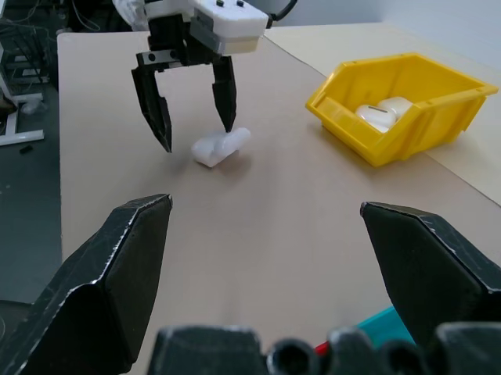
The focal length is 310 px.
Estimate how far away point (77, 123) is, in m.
0.343
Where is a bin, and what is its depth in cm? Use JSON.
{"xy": [423, 94], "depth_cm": 39.3}
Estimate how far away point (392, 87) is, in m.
0.412
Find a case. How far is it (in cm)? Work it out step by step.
Position in the image: (222, 146)
Edge pixels: (214, 133), (229, 156)
Apparent span = √((229 − 214)² + (156 − 133)²) = 27 px
True span ≈ 2.6 cm
Depth = focal length × true span ÷ apparent span = 310 × 2.6 ÷ 27 = 29.9 cm
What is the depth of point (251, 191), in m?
0.283
